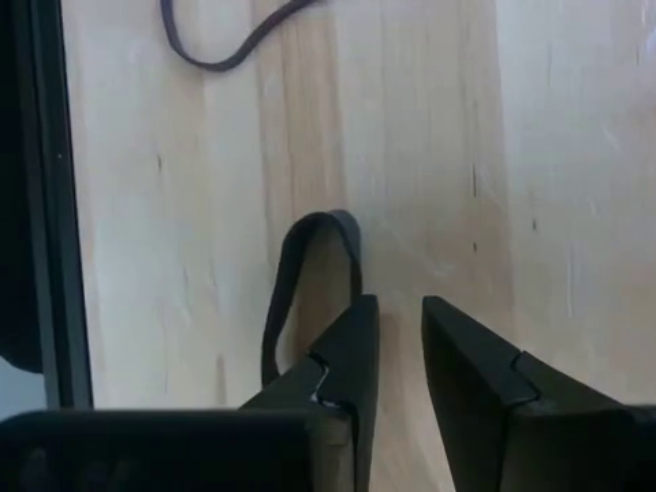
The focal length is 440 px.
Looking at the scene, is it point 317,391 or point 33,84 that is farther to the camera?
point 33,84

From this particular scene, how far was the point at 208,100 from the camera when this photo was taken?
140 mm

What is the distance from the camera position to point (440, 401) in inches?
3.54

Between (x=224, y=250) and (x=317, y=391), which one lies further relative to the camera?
(x=224, y=250)

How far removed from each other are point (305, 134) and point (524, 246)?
6.8 cm

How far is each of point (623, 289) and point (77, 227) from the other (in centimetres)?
17.0

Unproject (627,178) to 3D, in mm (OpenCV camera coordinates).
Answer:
(73, -17, 102)

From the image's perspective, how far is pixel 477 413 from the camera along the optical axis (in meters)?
0.07

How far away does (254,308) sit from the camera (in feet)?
0.45

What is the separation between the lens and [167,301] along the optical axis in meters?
0.15

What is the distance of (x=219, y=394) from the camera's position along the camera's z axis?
0.14 m

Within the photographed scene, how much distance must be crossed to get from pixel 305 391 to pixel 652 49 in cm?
11.2

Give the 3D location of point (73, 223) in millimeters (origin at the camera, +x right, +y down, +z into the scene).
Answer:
(-87, -8, 160)

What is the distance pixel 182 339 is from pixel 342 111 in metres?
0.09

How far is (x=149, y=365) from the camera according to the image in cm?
15.2

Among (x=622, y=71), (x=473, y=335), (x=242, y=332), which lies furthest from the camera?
(x=242, y=332)

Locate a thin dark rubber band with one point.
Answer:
(290, 295)

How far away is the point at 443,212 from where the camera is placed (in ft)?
0.39
